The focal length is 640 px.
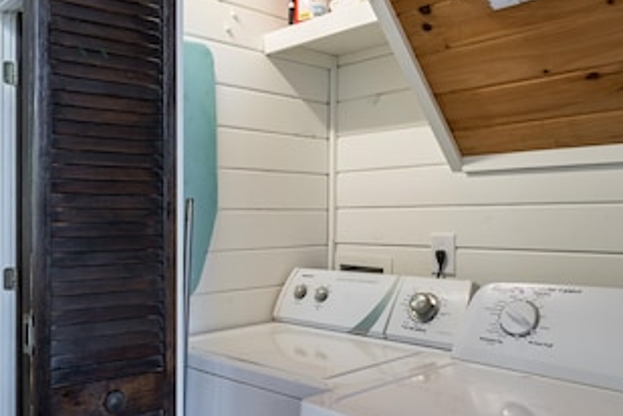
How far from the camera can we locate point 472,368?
1.47 m

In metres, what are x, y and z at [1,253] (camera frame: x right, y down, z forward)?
(-1.10, 0.16, 2.17)

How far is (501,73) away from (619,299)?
62 cm

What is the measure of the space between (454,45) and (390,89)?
17.9 inches

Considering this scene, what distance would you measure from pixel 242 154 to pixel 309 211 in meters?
0.34

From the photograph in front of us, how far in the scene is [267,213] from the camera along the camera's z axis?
2112 millimetres

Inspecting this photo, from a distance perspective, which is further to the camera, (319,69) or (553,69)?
(319,69)

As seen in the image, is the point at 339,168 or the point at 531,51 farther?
the point at 339,168

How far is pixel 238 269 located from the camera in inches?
79.8

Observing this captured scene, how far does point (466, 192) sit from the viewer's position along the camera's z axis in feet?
6.45

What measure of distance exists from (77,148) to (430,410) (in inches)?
32.3

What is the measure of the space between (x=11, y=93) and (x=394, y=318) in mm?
1513

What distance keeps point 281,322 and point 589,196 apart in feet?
3.15

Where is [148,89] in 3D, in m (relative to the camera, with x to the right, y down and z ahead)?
(-0.35, -0.25, 1.34)

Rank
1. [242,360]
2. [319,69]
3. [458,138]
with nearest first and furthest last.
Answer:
[242,360] → [458,138] → [319,69]

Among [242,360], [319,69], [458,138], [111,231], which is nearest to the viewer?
[111,231]

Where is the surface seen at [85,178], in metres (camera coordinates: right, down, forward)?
(-0.45, -0.06, 1.24)

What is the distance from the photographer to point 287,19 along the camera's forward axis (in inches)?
86.3

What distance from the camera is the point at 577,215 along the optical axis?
5.75 ft

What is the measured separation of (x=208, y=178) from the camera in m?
1.93

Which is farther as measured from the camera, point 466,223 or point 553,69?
point 466,223

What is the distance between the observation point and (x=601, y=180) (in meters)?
1.72

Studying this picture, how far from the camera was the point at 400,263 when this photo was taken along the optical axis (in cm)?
211
